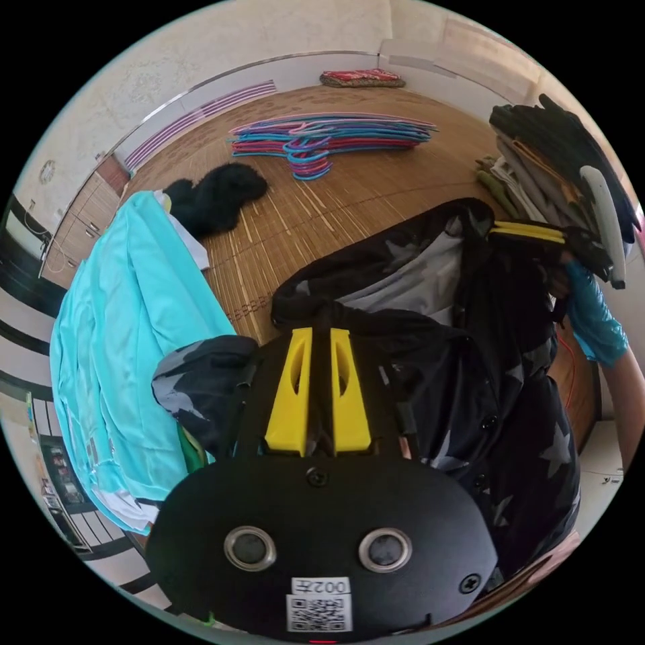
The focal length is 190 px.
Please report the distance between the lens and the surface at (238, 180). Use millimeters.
250
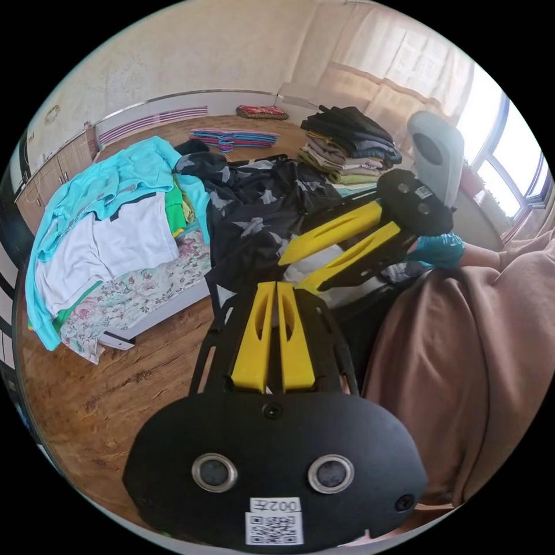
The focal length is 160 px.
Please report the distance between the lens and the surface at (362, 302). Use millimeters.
219
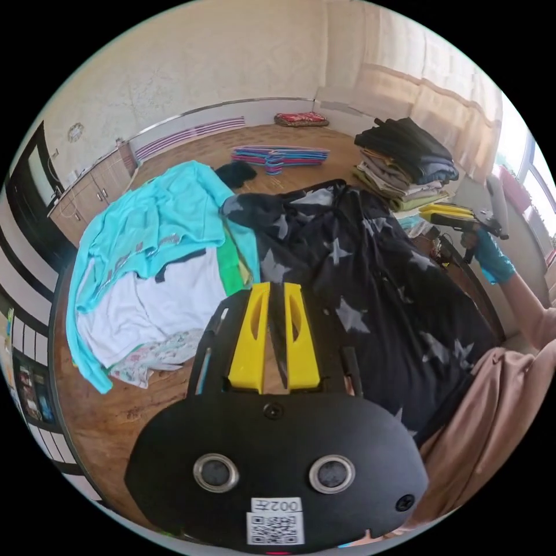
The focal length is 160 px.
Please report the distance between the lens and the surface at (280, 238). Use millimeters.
368
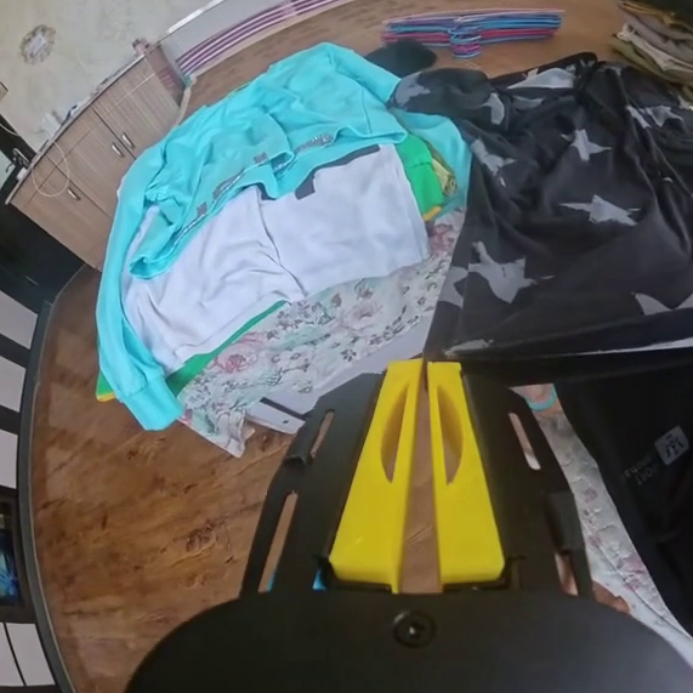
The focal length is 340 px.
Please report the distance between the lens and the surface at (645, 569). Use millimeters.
212
